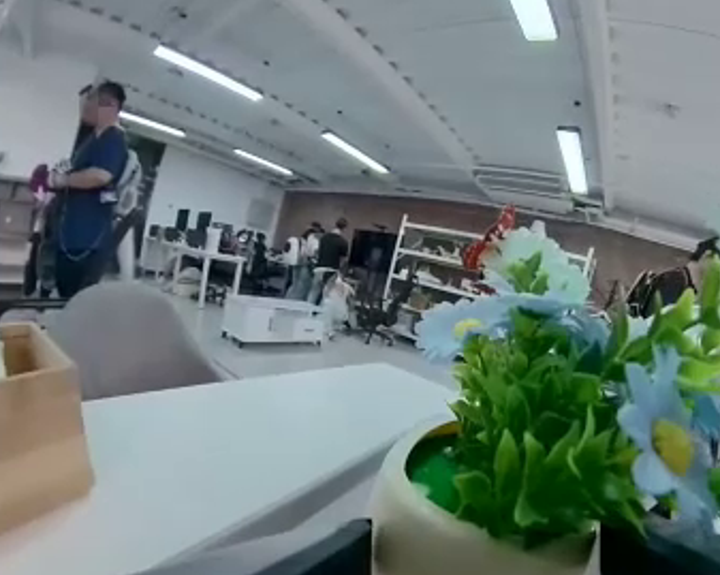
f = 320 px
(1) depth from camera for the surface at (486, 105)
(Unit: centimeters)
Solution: About 303.7 cm
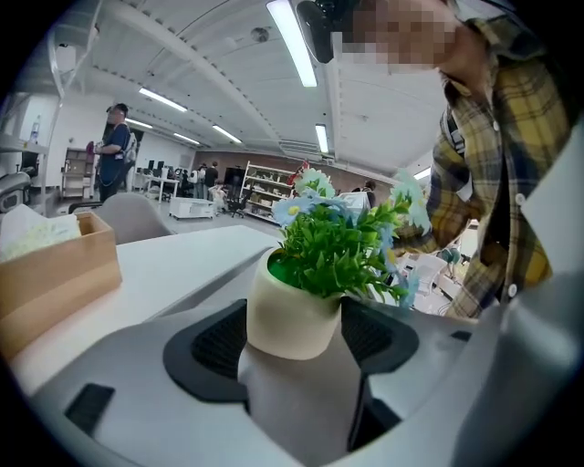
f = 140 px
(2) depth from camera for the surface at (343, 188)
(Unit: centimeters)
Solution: About 431.0 cm
